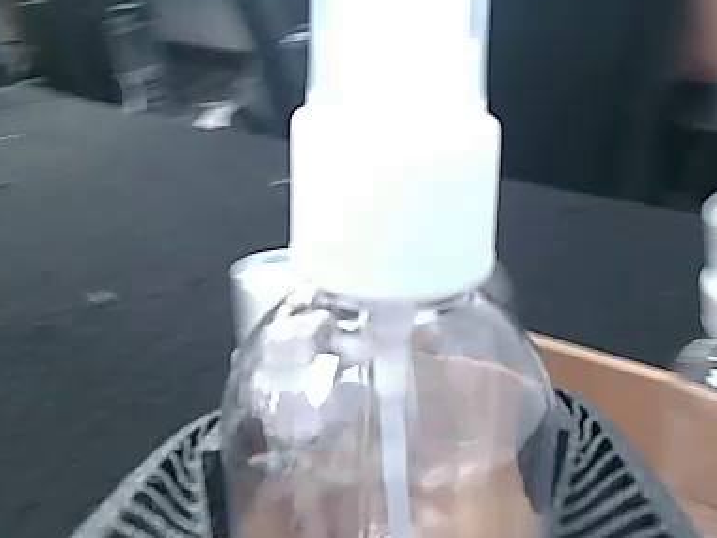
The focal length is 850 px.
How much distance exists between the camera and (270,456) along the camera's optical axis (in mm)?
107

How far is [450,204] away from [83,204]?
47.5cm

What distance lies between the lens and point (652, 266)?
0.41 metres

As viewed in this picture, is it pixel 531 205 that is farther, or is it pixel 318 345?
pixel 531 205

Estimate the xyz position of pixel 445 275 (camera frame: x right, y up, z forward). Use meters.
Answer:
(0.010, -0.001, 0.100)

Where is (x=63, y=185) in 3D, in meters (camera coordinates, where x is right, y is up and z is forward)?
(-0.187, 0.053, 0.561)

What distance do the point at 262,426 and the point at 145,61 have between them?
240.4cm

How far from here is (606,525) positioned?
0.318ft

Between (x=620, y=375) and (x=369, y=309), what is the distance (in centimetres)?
21.8

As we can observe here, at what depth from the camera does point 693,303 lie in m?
0.39

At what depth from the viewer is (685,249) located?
1.382 ft

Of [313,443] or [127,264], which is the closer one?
[313,443]

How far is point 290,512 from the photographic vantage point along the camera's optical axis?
4.21 inches

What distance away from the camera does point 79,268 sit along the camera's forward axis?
47.8cm

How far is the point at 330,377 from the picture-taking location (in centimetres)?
10.4

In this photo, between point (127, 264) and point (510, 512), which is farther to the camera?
point (127, 264)

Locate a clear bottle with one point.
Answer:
[386,386]

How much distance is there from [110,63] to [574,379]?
2255 mm
